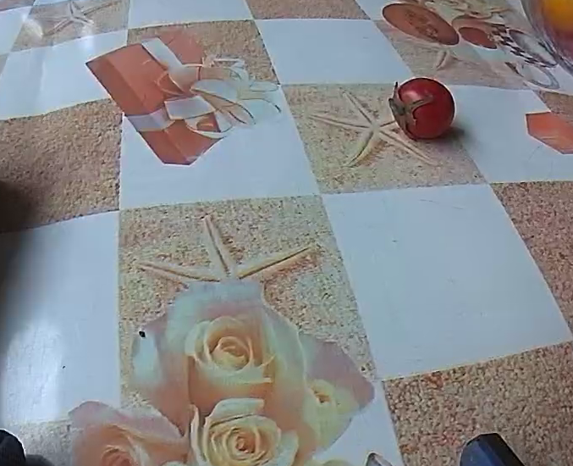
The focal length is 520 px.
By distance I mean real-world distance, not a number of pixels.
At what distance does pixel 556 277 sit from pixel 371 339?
0.070m

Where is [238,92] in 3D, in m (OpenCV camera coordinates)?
(-0.019, -0.057, 0.206)

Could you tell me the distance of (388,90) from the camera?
8.57 inches

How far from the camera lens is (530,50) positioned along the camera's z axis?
10.69 inches

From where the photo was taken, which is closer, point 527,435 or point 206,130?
point 527,435

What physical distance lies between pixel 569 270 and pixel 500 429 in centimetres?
6.6

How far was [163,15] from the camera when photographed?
256 millimetres

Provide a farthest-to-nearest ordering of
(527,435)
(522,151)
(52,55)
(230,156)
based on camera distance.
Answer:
(52,55) > (522,151) > (230,156) > (527,435)

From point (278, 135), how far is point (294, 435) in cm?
11.1

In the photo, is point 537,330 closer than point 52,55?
Yes

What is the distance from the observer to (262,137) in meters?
0.187

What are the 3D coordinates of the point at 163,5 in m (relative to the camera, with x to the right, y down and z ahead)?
(-0.065, -0.127, 0.265)

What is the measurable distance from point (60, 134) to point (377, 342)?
13.8cm

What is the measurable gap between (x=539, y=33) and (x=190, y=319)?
0.262 meters

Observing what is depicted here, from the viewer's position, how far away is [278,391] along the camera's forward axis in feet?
0.397

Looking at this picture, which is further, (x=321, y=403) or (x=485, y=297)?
(x=485, y=297)

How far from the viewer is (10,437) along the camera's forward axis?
0.095 meters

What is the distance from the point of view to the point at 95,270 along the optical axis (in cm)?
14.0

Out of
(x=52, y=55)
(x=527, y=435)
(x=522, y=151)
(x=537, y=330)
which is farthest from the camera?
(x=52, y=55)

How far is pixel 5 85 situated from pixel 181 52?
83 mm

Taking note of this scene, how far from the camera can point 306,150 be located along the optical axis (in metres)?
0.184

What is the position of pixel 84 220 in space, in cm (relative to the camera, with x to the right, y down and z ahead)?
(-6.2, -0.5, 15.4)

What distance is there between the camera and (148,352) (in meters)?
0.125
